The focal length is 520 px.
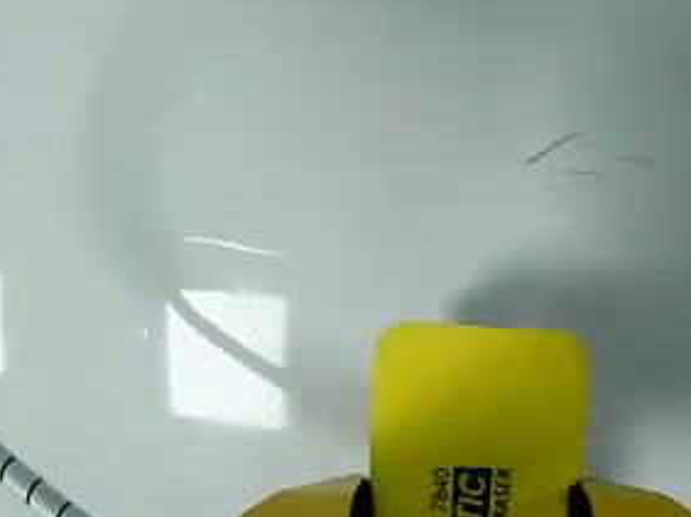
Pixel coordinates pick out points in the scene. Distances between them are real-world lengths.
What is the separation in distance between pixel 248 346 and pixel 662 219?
15.1 cm

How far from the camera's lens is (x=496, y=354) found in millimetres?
96

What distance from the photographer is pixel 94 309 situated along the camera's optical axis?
0.640 feet

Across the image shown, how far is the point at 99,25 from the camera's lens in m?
0.196

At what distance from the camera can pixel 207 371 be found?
18.4cm

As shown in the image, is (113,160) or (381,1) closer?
(381,1)

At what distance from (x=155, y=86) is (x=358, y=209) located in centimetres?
9.8

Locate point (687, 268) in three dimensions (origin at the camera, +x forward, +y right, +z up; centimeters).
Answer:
(14.8, 11.5, -0.3)

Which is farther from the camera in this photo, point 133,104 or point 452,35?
point 133,104

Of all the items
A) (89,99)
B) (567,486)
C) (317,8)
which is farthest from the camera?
(89,99)

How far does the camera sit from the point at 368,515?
0.311 feet

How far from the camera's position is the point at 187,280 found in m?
0.185

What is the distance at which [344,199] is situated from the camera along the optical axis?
0.173 meters

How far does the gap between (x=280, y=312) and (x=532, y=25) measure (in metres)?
0.133

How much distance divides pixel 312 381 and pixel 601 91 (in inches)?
5.56

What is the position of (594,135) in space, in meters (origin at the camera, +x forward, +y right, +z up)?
(0.155, 0.082, 0.042)

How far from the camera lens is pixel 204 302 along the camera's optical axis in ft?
0.602

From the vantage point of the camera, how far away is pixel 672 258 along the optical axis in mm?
149

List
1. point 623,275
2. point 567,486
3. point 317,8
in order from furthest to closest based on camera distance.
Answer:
point 317,8 > point 623,275 > point 567,486

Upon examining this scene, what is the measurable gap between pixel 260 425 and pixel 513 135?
0.439 ft

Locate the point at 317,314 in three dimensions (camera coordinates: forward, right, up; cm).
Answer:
(17.5, -1.0, -1.9)

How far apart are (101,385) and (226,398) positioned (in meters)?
0.061
